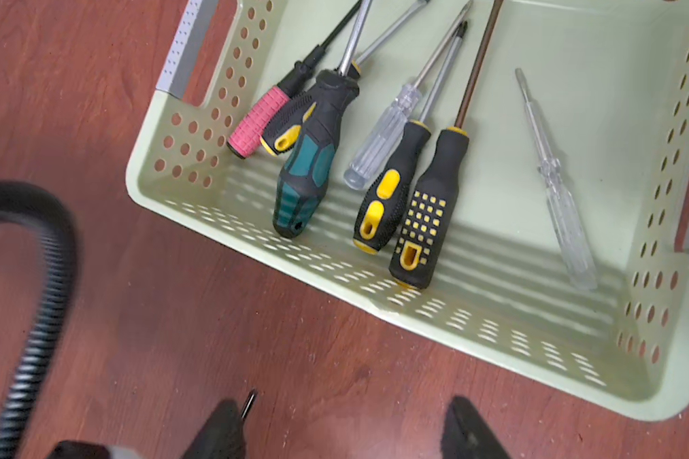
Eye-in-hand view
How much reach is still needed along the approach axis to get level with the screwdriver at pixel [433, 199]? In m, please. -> 0.173 m.
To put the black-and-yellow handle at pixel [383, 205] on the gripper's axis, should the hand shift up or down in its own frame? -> Down.
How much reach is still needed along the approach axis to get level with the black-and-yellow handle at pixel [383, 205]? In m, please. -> 0.182 m.
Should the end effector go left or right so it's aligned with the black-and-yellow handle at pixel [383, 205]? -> Right.
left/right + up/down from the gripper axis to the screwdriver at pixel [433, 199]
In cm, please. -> Right: 4.7 cm, down: 4.9 cm.
